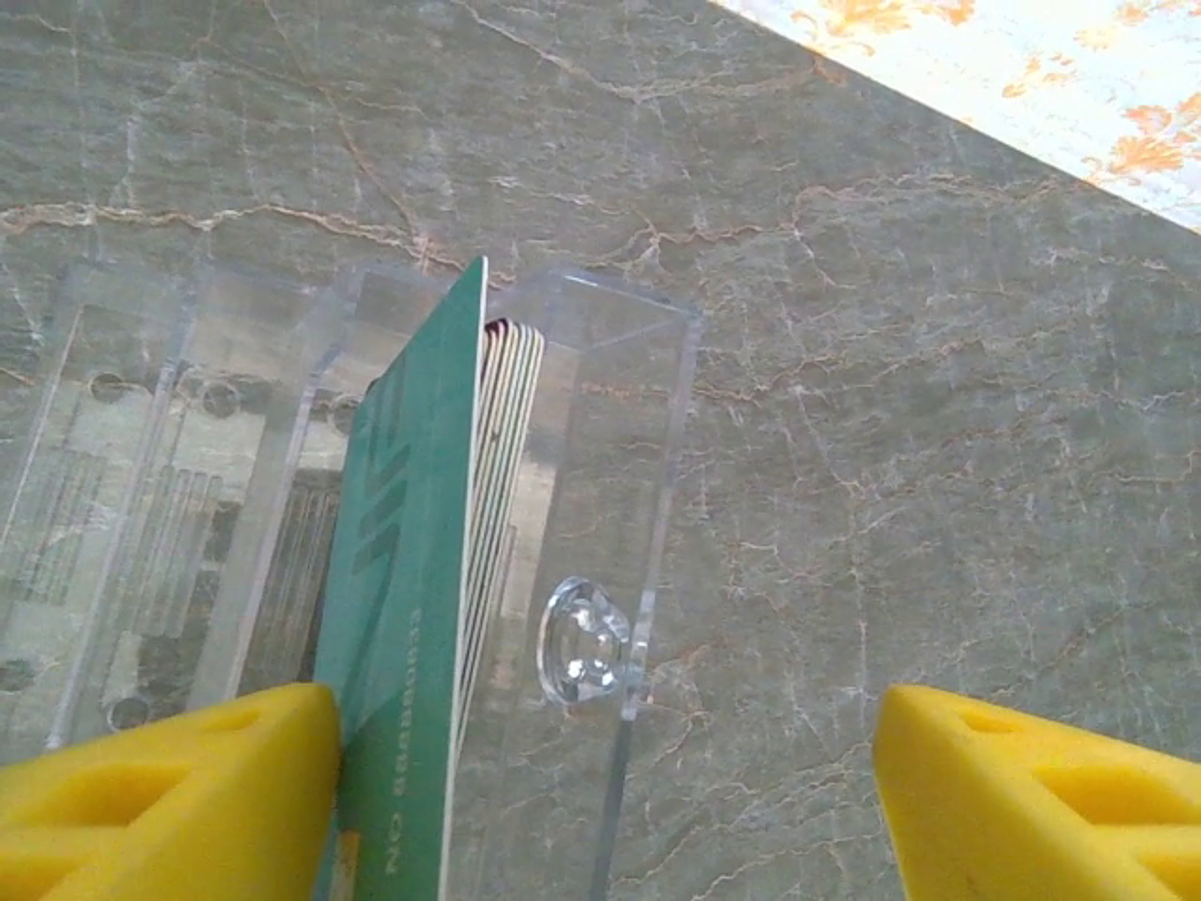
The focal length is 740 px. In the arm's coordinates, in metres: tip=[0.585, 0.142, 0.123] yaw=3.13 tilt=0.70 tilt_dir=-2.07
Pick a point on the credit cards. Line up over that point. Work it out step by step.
Credit cards: pixel (423, 620)
Spot straight below the gripper: (465, 638)
Offset right in the picture: about -0.024 m
Offset up in the picture: about 0.014 m
Picture right, in the arm's axes = (cos(yaw), sin(yaw)) = (cos(3.13), sin(3.13)) = (-1.000, 0.012)
Picture up, in the arm's axes = (-sin(yaw), cos(yaw)) = (-0.012, -1.000)
Move = offset right * picture right + offset up * picture up = -0.024 * (-1.000, 0.012) + 0.014 * (-0.012, -1.000) = (0.024, -0.014) m
New position = tip + move = (0.585, 0.142) + (0.024, -0.014) = (0.609, 0.128) m
Length of the move = sqrt(0.024^2 + (-0.014)^2) = 0.028 m
Lined up to begin with (within 0.02 m)? 0.028 >= 0.02, so no
